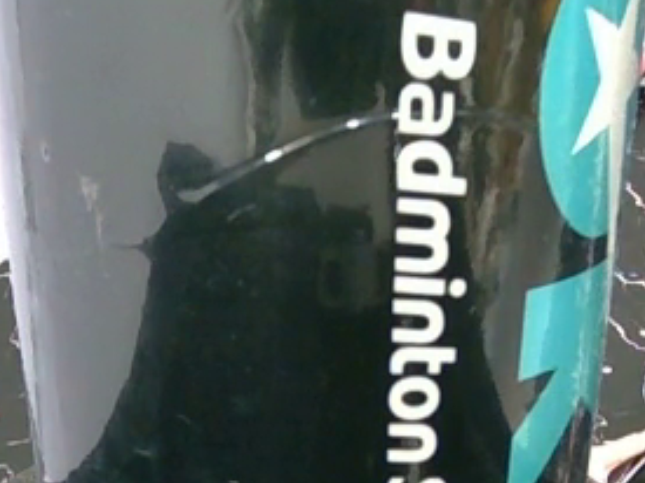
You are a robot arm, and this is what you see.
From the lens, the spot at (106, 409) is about 8 cm away.
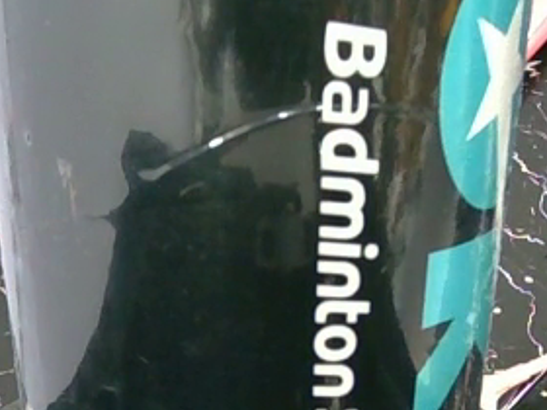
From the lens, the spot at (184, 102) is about 7 cm away.
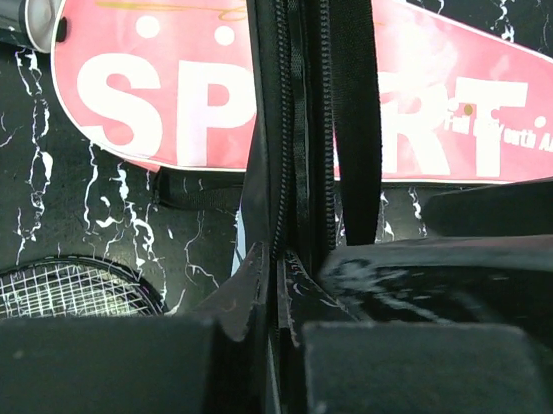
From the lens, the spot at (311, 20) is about 11 cm away.
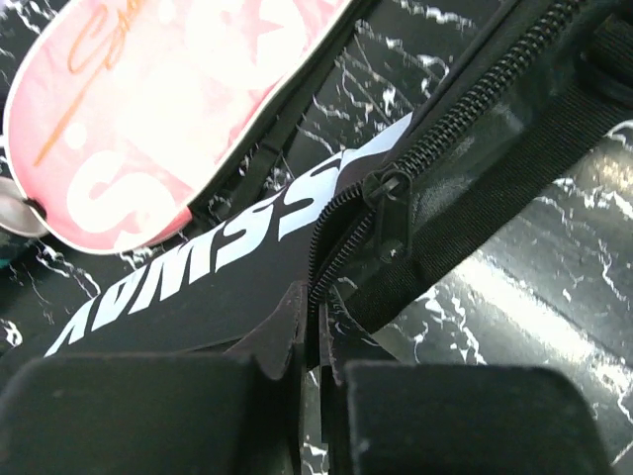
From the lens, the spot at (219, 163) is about 32 cm away.
